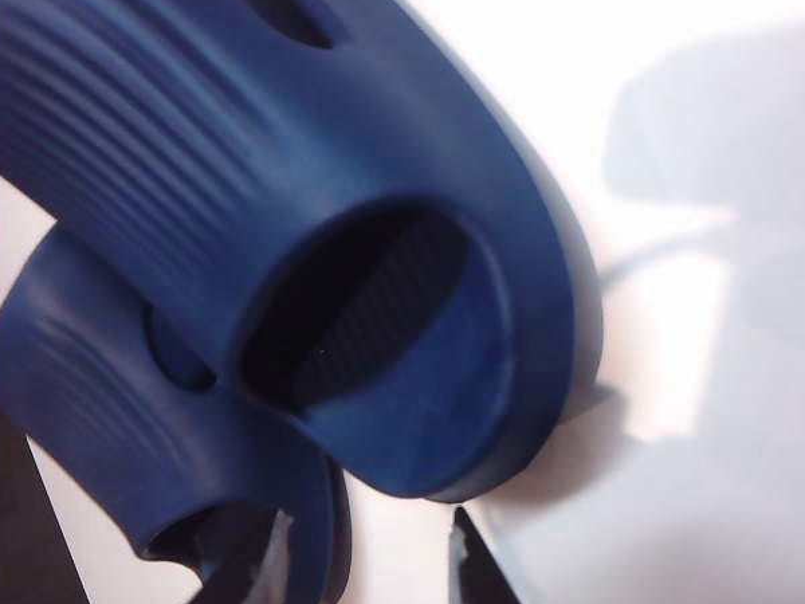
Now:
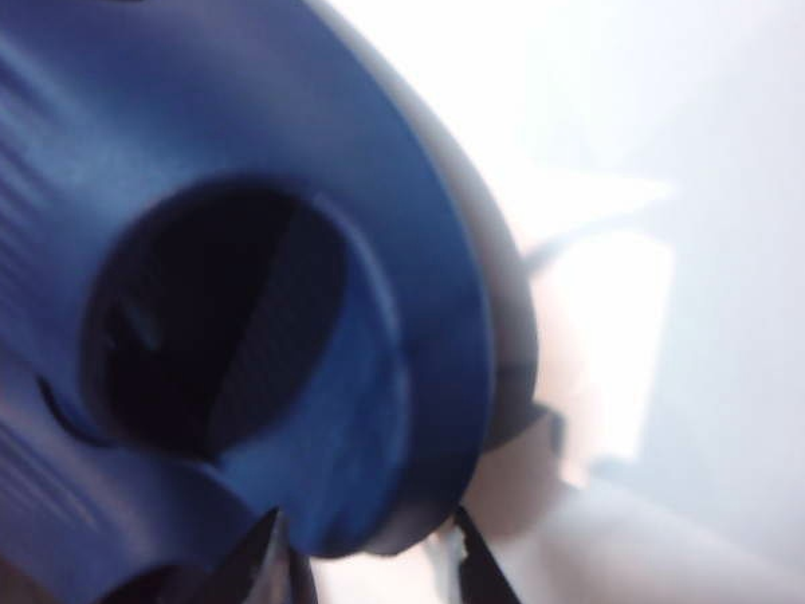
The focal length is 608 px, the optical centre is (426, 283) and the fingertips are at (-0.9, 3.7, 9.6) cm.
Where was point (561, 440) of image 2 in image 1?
[623, 417]
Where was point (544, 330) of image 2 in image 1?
[613, 328]
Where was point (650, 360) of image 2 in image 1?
[704, 359]
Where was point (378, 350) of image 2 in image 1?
[487, 338]
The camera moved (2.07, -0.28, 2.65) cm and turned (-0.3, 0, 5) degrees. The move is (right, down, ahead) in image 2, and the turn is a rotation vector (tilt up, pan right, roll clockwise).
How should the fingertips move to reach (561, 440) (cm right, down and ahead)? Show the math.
In image 1: (623, 417)
Lens distortion: small
With the camera's turn undone = (623, 417) rotated by (0.3, 0, -5) degrees = (634, 396)
Disparity in x = 634 - 561 = 73 px
Pixels from centre = 634 - 426 = 208 px
Depth = (focal length × move right - pixels from centre × move ahead) / disparity = (608 × 2.07 - 208 × 2.65) / 73 = (1258.56 - 551.2) / 73 = 707.36 / 73 = 9.7 cm
Right of the camera = (x - centre x) × depth / focal length = (561 - 426) × 9.7 / 608 = 2.2 cm
Down from the camera = (y - centre y) × depth / focal length = (440 - 283) × 9.7 / 608 = 2.5 cm
From the fingertips = (right, down, depth) - fingertips = (2.2, 2.5, 9.7) - (-0.9, 3.7, 9.6) = (3.1, -1.2, 0.1) cm
Between the fingers? maybe
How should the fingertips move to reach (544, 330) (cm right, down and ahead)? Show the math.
In image 1: (613, 328)
Lens distortion: small
With the camera's turn undone = (613, 328) rotated by (0.3, 0, -5) degrees = (616, 308)
Disparity in x = 616 - 544 = 72 px
Pixels from centre = 616 - 426 = 190 px
Depth = (focal length × move right - pixels from centre × move ahead) / disparity = (608 × 2.07 - 190 × 2.65) / 72 = (1258.56 - 503.5) / 72 = 755.06 / 72 = 10.5 cm
Right of the camera = (x - centre x) × depth / focal length = (544 - 426) × 10.5 / 608 = 2.0 cm
Down from the camera = (y - centre y) × depth / focal length = (330 - 283) × 10.5 / 608 = 0.8 cm
From the fingertips = (right, down, depth) - fingertips = (2.0, 0.8, 10.5) - (-0.9, 3.7, 9.6) = (2.9, -2.9, 0.9) cm
Between the fingers? no
